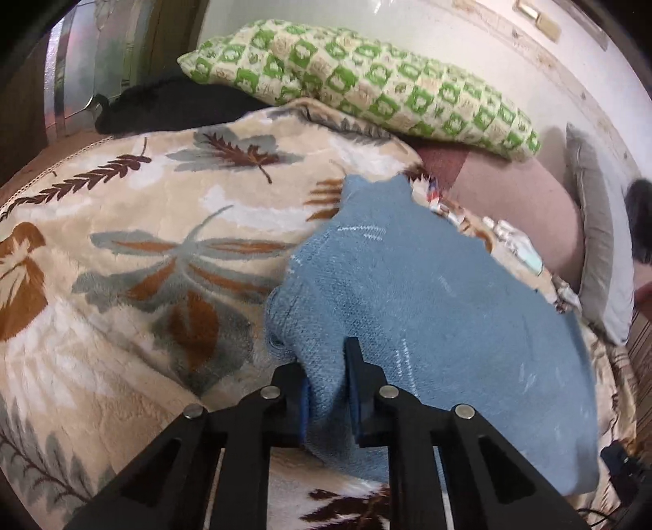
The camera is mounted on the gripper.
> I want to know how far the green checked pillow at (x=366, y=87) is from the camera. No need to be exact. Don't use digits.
Two hundred ninety-three millimetres
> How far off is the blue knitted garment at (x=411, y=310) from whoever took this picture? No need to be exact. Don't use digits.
One hundred fifty-six millimetres
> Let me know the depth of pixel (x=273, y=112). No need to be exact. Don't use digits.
Three hundred seventeen millimetres
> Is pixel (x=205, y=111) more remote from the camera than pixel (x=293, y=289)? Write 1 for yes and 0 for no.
1
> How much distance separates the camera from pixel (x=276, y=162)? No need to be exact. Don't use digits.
Two hundred seventy-four millimetres
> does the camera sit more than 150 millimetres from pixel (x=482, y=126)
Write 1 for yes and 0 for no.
1
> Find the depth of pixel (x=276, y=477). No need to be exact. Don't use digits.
Ninety-two millimetres
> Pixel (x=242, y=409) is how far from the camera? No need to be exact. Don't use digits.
Sixty-eight millimetres
